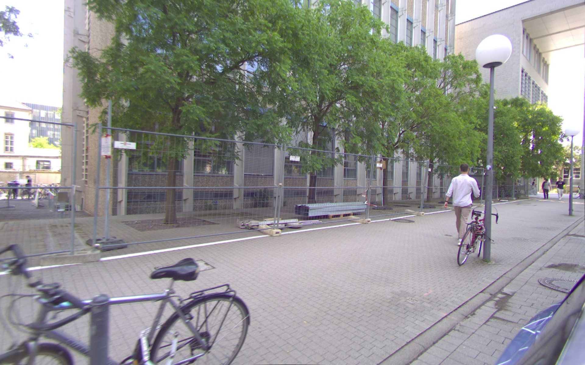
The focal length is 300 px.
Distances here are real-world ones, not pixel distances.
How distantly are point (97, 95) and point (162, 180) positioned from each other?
7.53m

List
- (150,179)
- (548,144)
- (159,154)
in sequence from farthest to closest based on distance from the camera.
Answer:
(548,144)
(159,154)
(150,179)

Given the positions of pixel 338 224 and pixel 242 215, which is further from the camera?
pixel 242 215

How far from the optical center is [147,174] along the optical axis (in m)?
13.0

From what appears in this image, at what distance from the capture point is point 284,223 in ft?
26.1

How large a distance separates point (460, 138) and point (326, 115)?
8118 millimetres

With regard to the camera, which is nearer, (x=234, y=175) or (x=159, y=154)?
(x=234, y=175)

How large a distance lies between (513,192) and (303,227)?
82.2ft

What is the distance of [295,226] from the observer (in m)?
7.69

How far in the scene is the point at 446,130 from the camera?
39.5 ft

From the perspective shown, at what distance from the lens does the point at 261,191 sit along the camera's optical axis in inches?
659

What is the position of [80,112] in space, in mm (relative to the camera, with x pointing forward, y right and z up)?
(17438, -11998, 3697)

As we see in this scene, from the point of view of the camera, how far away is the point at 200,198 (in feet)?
47.9

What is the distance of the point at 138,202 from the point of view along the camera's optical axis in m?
12.7

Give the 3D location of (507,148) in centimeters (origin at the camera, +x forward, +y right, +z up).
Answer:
(1972, 1426, 189)

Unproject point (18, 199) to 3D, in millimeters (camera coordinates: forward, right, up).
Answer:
(22688, -20267, -1484)

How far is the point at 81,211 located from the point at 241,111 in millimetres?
14723

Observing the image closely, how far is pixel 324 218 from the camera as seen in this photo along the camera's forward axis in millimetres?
9526

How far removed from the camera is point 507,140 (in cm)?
1995

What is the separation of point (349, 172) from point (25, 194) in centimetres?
2379

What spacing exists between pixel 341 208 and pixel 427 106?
6.74m

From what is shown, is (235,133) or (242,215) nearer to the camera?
(235,133)

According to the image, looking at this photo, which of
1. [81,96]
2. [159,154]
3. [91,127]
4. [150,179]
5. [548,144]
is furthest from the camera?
[548,144]
